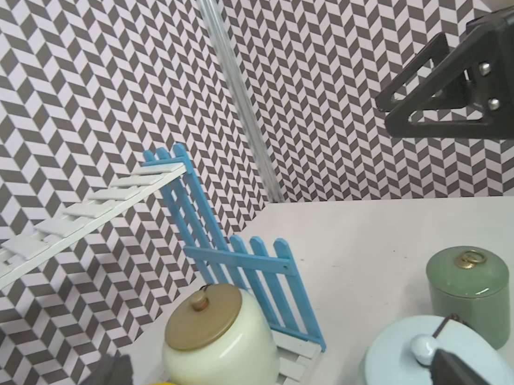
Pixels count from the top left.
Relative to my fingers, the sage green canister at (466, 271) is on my right.
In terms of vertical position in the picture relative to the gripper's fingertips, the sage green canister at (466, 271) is further up.
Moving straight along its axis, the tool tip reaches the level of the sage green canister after 20.1 centimeters.
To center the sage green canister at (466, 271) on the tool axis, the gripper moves 21.6 centimeters to the right and 14.2 centimeters down.
